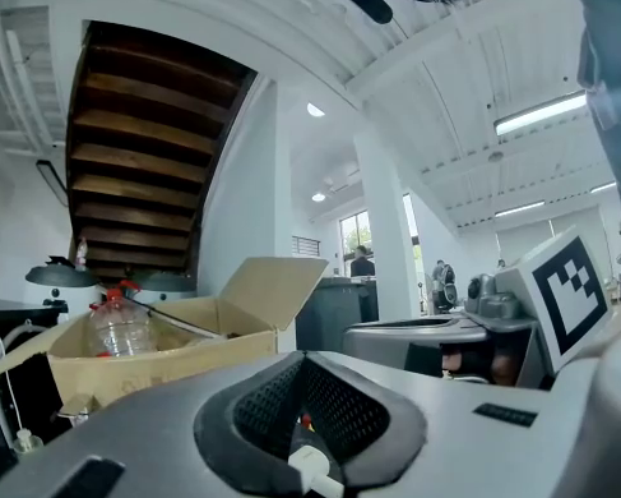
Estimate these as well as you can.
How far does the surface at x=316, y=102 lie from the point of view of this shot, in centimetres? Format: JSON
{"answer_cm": 138.1}
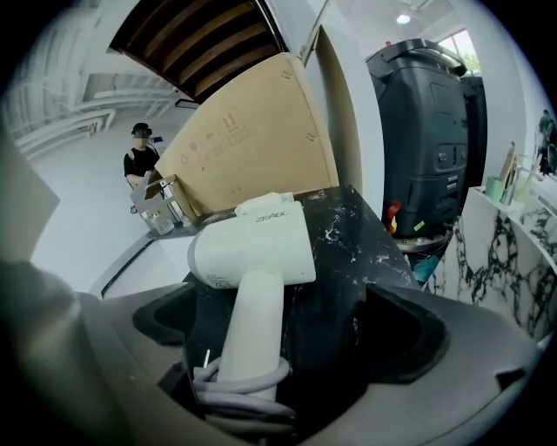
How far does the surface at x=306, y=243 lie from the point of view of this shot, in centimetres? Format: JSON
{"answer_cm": 9.6}
